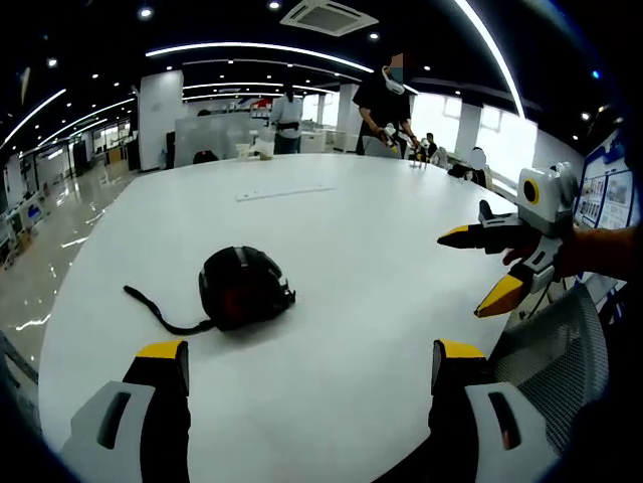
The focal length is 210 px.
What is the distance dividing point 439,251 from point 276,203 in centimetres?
40.3

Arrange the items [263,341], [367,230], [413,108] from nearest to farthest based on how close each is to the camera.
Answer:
[263,341] < [367,230] < [413,108]

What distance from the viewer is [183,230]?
38.0cm

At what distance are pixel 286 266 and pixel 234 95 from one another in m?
7.086

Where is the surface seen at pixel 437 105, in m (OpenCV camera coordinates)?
(3.468, -3.996, 4.374)

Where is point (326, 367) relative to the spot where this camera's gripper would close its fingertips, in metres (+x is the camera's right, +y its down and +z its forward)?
(0.006, 0.068, 0.077)

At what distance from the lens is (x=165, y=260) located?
11.82 inches

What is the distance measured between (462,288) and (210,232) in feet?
1.590

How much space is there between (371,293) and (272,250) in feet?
0.576

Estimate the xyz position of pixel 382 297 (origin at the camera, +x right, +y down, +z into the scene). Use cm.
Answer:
(9.3, 7.4, 28.4)

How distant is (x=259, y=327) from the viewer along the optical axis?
0.227 meters

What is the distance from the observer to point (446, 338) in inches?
8.68

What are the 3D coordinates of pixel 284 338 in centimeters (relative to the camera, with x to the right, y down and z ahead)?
(-3.5, 10.5, 21.9)

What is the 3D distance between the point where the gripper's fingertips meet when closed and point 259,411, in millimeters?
114

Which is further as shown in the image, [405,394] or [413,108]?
[413,108]

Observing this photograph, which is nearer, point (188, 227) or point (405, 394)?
point (405, 394)

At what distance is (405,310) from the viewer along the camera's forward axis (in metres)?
0.264

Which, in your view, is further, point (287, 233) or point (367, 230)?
point (367, 230)

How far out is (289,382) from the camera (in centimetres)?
17.5

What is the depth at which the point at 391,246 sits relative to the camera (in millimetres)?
402

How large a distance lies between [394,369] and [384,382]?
2.0 centimetres

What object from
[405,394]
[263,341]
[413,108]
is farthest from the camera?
[413,108]

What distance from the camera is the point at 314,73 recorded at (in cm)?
496.2

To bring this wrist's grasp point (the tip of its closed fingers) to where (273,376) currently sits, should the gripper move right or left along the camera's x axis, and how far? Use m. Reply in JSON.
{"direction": "left", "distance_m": 0.046}

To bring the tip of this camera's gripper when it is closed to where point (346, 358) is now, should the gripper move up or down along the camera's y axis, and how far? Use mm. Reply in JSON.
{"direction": "down", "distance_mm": 64}

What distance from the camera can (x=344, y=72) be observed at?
4.364 meters

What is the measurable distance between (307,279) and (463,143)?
609.5 cm
